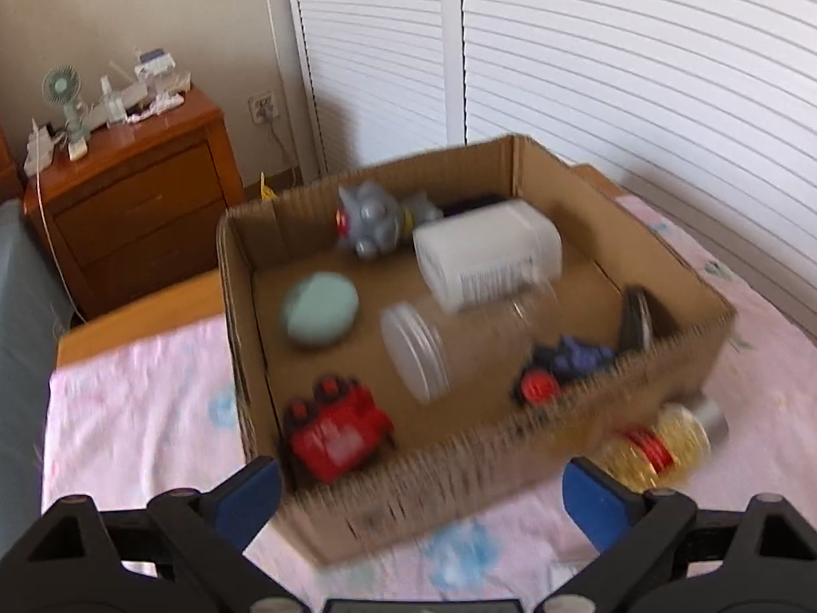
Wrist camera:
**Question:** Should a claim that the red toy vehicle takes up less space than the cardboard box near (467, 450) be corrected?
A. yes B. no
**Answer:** B

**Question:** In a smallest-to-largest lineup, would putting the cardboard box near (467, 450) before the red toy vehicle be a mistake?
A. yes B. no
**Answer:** A

